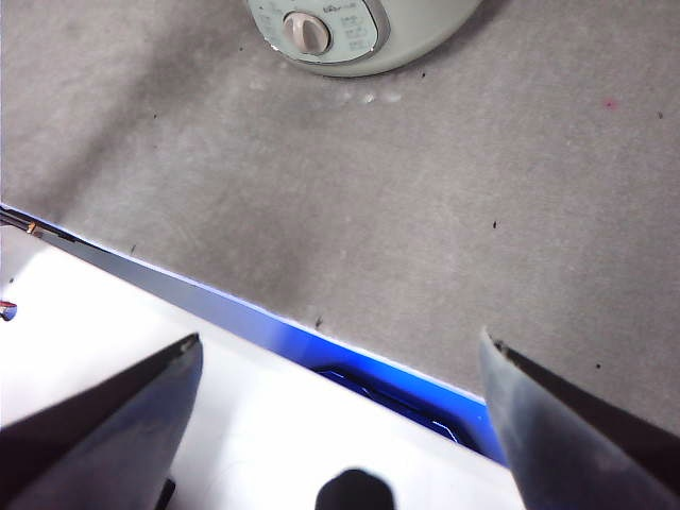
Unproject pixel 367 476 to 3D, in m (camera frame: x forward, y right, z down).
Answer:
(0.341, 0.013, 0.158)

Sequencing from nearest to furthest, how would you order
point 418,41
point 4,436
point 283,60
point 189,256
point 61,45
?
point 4,436
point 418,41
point 189,256
point 283,60
point 61,45

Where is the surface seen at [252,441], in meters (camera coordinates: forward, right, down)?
(0.375, -0.075, 0.147)

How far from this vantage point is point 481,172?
15.49 inches

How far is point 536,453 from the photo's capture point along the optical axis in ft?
0.34

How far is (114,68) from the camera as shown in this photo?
1.905 ft

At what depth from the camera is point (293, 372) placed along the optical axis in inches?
15.11

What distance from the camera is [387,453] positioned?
34.2 cm

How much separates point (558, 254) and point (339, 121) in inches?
9.05

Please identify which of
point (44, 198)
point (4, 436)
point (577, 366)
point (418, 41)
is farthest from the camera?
point (44, 198)

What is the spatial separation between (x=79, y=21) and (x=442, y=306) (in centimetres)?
61.4

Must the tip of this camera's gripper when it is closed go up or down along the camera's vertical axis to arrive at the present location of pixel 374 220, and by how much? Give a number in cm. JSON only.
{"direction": "up", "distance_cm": 5.8}

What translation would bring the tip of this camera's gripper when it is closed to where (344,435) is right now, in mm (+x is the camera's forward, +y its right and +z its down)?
(232, -4, 105)

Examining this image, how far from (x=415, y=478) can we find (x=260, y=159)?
1.024 ft

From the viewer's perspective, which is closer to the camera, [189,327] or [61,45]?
[189,327]

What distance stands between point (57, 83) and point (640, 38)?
640mm

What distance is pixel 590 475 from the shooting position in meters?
0.09

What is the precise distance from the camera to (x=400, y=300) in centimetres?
37.9

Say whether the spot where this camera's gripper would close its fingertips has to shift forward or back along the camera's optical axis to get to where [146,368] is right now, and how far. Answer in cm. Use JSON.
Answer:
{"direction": "back", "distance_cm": 1.9}

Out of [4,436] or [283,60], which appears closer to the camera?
[4,436]

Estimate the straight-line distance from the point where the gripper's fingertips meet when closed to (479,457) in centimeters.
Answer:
24.3

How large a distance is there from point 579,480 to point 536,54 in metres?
0.41

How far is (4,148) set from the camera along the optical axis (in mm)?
594

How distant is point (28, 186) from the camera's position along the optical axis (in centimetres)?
55.7

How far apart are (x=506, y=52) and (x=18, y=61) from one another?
0.63m

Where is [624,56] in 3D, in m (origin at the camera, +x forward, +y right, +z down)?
(0.388, 0.223, -0.159)
